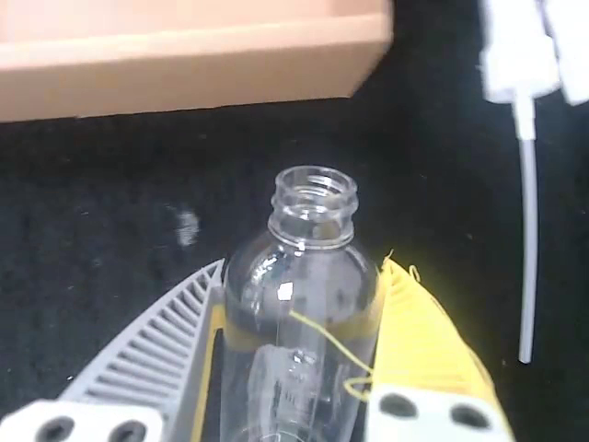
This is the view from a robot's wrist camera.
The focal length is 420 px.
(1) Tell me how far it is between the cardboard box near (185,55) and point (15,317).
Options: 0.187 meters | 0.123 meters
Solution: 0.123 meters
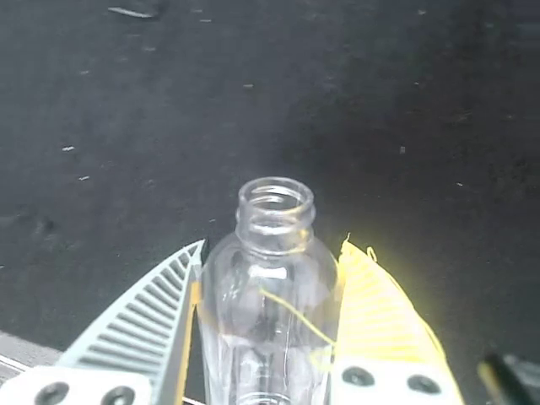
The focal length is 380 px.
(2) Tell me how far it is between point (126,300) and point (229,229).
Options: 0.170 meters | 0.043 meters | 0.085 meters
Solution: 0.085 meters
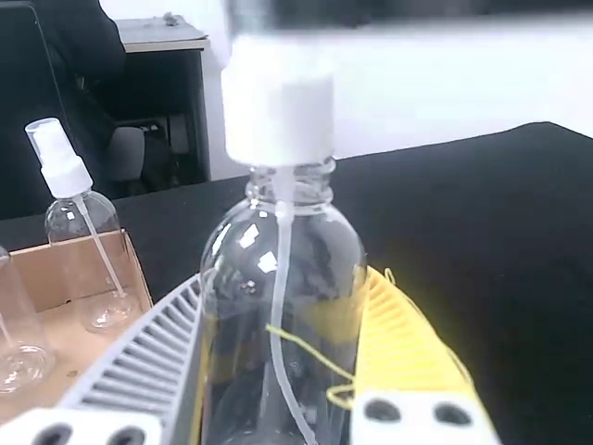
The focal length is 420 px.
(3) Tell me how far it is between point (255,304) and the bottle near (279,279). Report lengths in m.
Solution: 0.008 meters
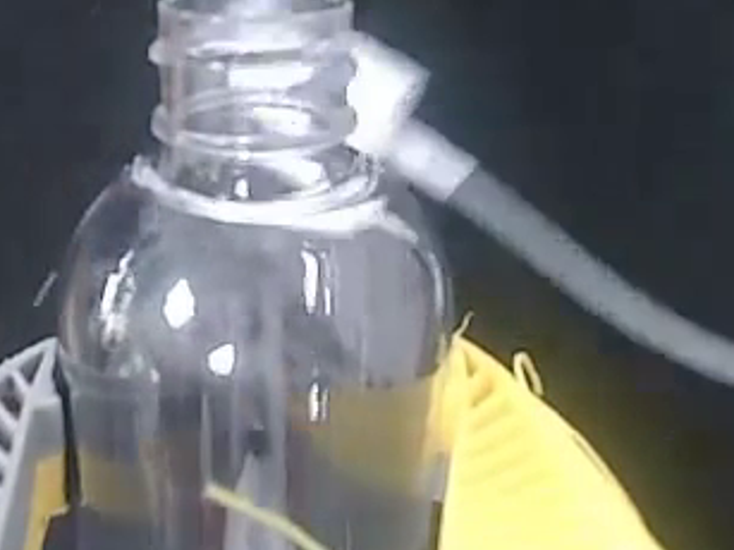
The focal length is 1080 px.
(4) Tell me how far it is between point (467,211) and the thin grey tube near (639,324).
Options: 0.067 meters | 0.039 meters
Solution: 0.039 meters
